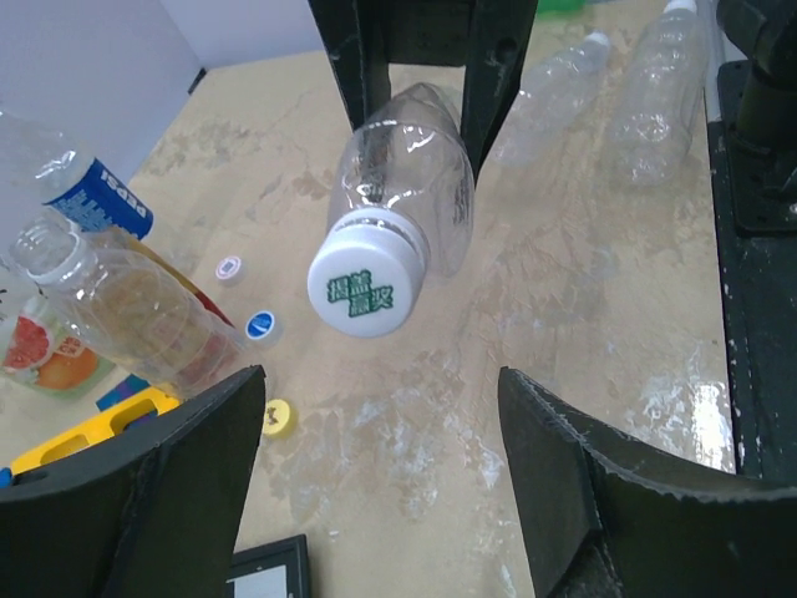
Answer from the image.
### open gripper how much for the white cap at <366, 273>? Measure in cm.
2.7

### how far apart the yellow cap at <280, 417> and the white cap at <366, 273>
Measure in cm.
28.4

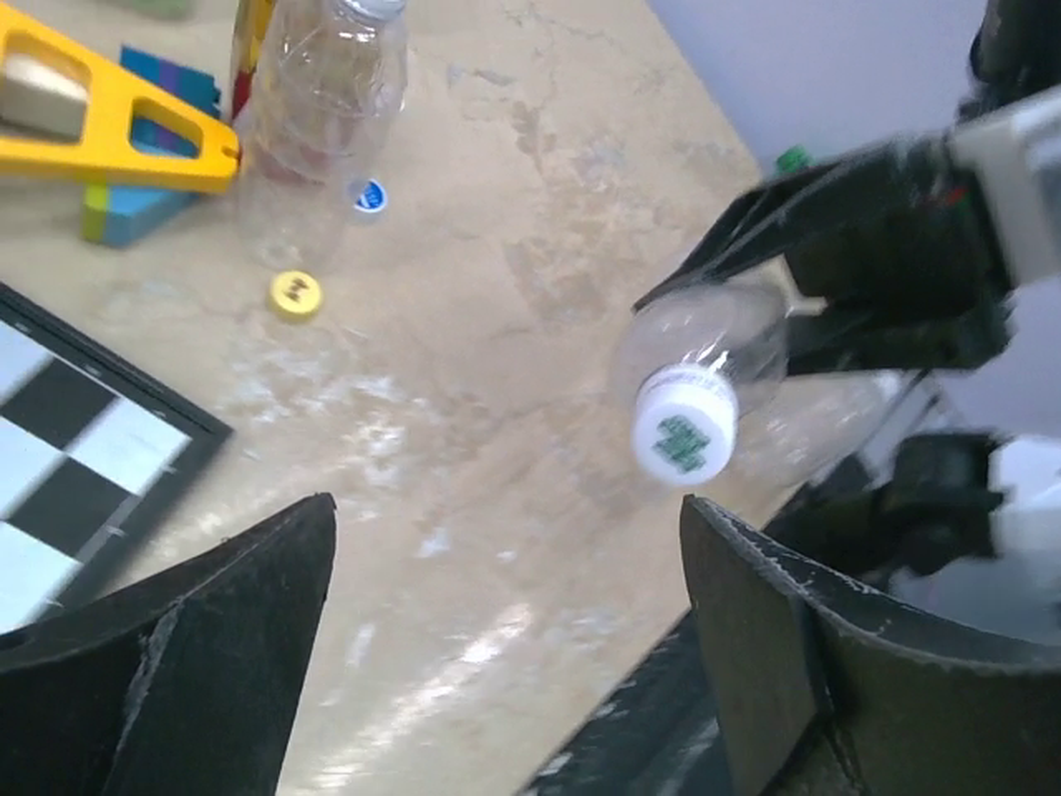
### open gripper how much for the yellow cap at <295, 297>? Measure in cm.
2.9

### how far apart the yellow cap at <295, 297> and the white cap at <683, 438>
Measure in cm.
28.4

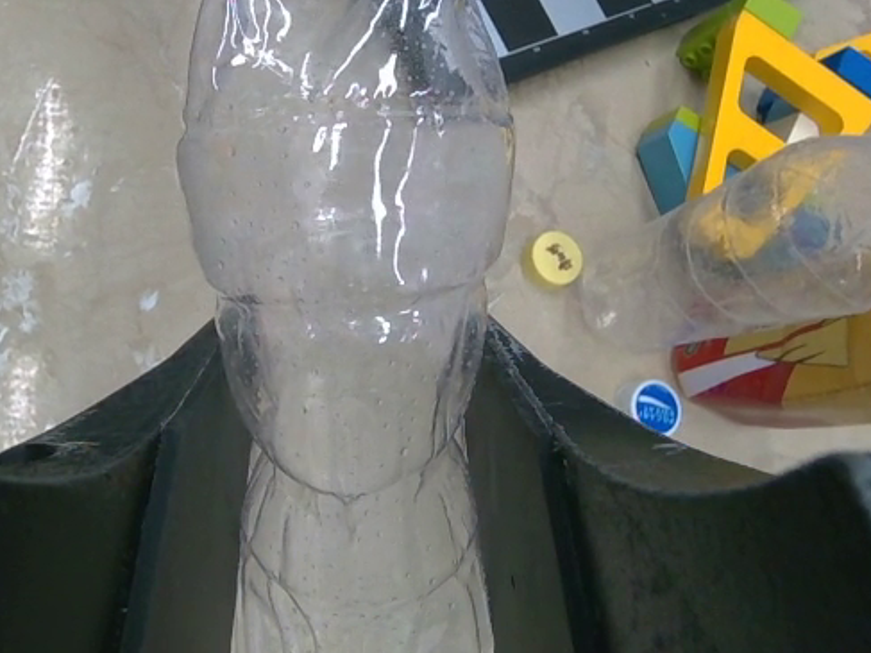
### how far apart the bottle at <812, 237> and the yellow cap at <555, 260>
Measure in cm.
14.5

